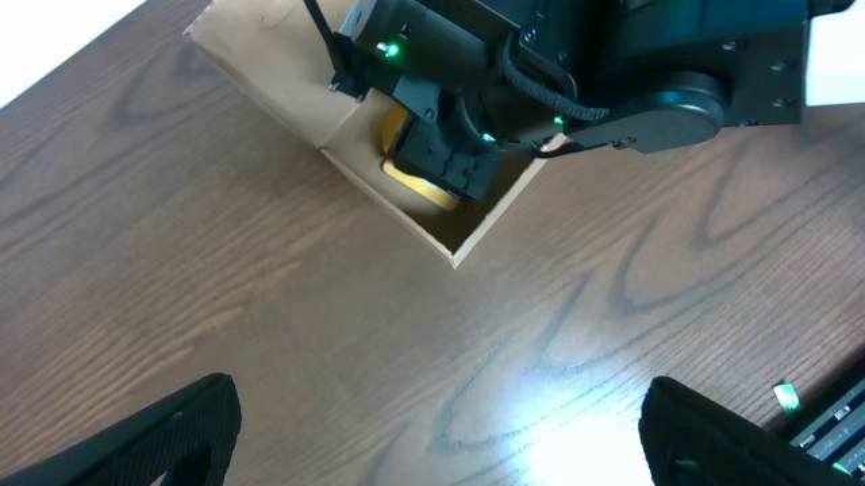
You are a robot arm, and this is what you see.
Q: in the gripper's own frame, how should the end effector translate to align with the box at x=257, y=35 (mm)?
left 153, up 68
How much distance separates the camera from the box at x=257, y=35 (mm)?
373
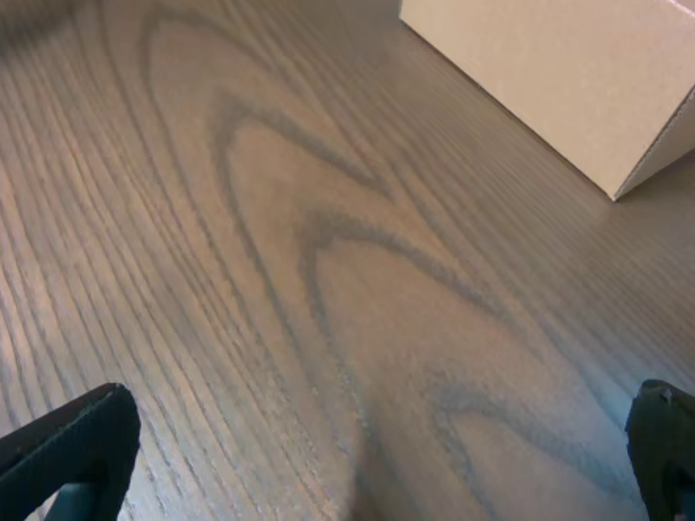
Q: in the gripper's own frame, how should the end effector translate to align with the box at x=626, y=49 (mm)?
right 110, up 53
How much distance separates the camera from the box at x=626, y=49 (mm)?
225
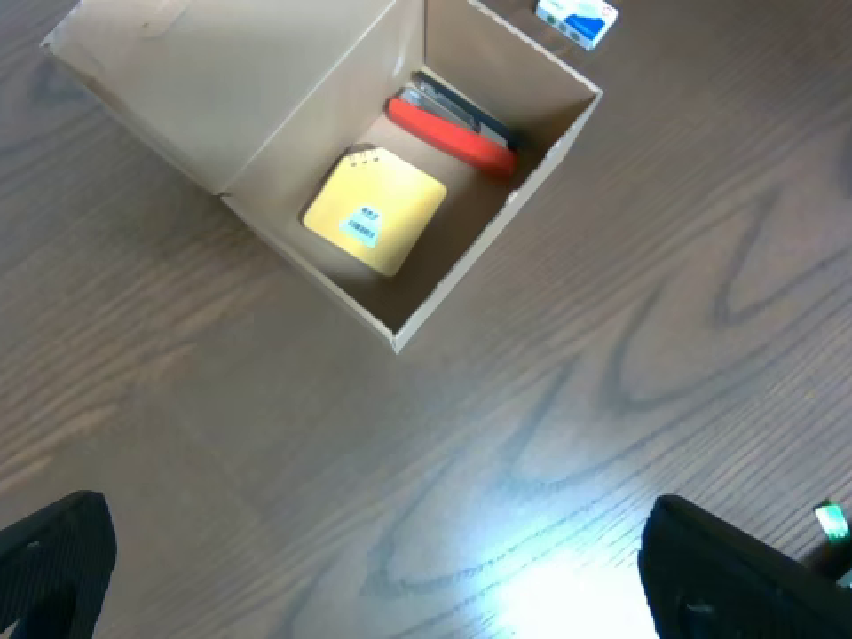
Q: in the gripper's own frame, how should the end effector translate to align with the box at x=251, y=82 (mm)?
left 75, up 48
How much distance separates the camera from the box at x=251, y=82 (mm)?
356
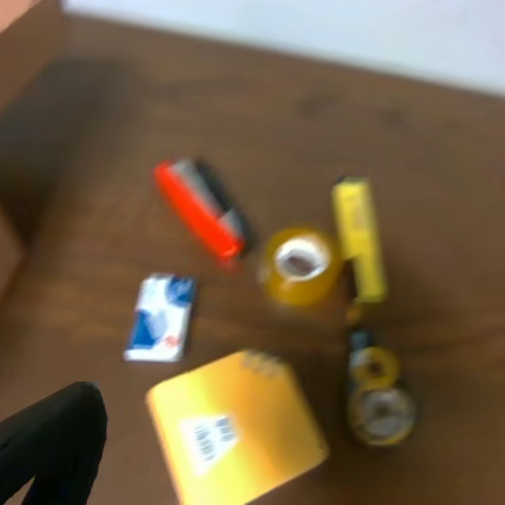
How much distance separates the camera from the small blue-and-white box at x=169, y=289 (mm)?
298
